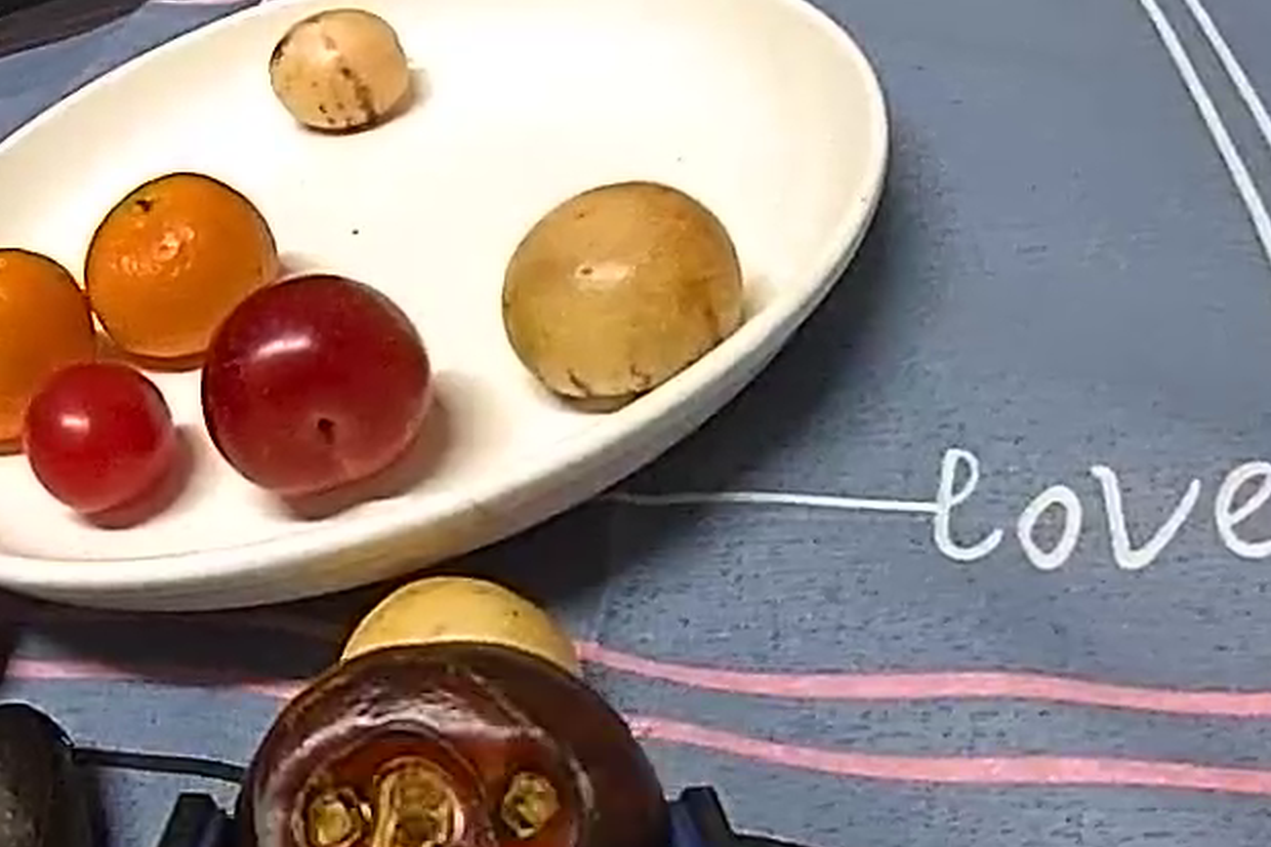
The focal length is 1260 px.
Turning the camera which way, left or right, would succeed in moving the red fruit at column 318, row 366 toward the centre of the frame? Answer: left
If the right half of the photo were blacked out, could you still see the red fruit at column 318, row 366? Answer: yes
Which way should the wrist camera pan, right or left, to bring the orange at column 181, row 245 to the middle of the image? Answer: left
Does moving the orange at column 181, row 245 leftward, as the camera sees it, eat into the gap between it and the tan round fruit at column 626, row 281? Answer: no
